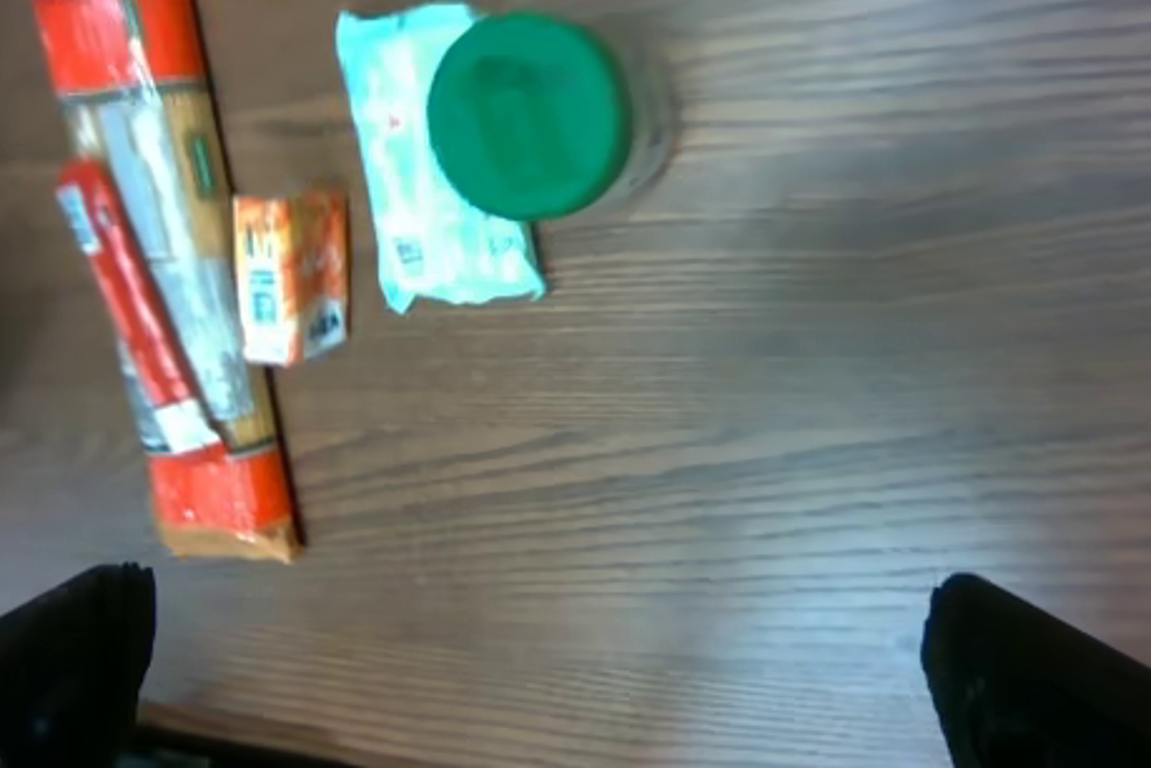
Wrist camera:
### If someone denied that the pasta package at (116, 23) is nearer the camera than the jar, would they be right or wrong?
Right.

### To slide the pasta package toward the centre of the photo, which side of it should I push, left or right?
Left.

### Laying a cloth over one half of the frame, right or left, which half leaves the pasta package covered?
Left.

